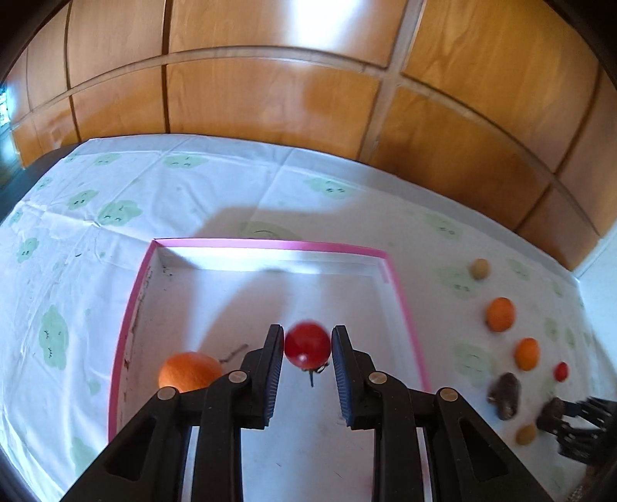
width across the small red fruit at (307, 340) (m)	0.022
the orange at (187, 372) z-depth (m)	0.095
